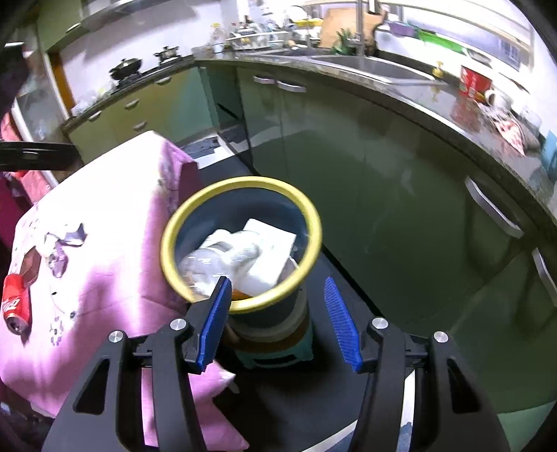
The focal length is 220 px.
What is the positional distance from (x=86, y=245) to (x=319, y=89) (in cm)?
62.0

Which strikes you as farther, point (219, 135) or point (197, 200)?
point (219, 135)

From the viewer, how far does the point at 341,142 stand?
541 millimetres

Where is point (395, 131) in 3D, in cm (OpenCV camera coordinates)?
(23.5, -19.0, 36.9)

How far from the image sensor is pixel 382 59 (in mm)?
672

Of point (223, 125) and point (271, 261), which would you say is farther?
point (223, 125)

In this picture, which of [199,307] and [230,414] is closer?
[199,307]

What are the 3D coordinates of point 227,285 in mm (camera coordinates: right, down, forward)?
(-27, 31, 111)

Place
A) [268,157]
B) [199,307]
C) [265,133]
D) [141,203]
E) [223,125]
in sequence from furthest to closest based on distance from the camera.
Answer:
[223,125] > [268,157] > [265,133] > [141,203] > [199,307]

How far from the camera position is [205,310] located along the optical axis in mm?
87

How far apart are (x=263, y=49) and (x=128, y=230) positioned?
52.45 inches

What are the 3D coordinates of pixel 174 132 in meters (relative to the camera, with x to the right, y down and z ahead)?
(-0.925, -0.835, 1.680)

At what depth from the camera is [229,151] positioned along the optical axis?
170.0cm

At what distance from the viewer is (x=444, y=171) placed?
1.005ft

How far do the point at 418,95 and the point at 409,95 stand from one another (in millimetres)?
33

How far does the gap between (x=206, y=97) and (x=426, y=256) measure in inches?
75.14

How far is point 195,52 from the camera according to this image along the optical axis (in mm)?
1596

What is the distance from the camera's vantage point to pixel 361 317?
8.1cm

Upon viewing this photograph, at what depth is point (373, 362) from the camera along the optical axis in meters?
0.059

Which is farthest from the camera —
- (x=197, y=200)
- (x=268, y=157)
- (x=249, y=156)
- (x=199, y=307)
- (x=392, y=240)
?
(x=249, y=156)

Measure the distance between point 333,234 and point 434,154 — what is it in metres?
0.555

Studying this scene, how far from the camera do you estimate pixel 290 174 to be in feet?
3.071

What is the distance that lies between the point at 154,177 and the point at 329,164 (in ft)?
1.611
